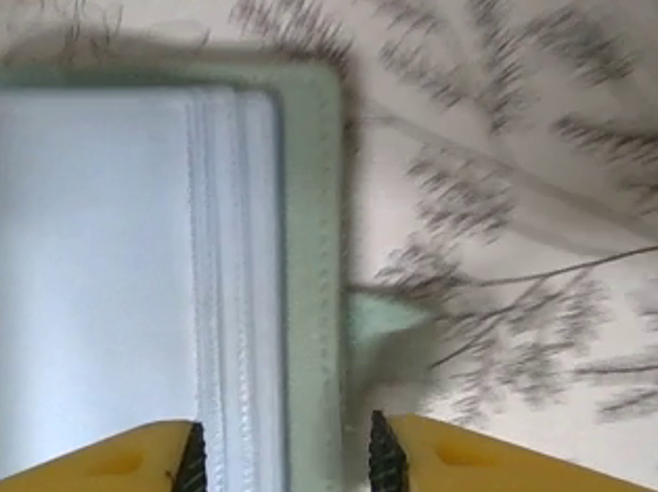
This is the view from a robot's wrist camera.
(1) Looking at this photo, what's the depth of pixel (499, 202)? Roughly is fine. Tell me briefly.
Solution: Pixel (499, 202) sits about 14 cm away.
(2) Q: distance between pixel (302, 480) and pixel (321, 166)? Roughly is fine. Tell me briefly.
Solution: They're about 6 cm apart.
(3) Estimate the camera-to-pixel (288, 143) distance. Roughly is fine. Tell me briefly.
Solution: About 15 cm from the camera.
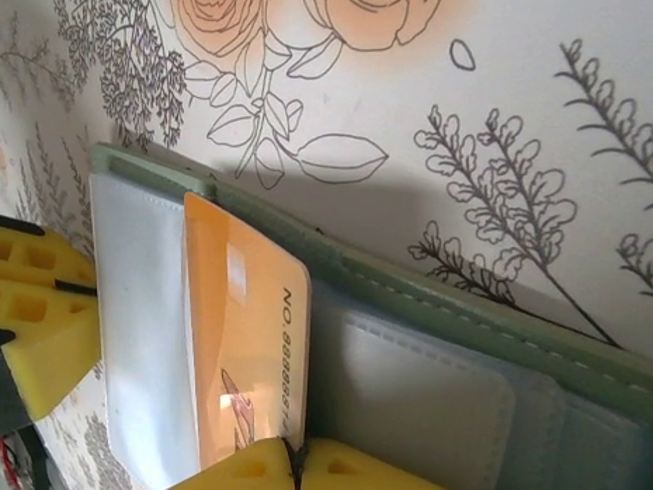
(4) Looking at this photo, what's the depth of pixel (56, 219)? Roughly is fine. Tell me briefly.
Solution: Pixel (56, 219) sits about 22 cm away.
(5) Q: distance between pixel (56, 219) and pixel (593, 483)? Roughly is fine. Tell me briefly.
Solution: They're about 21 cm apart.
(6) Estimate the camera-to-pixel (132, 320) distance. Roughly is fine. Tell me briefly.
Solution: About 14 cm from the camera.
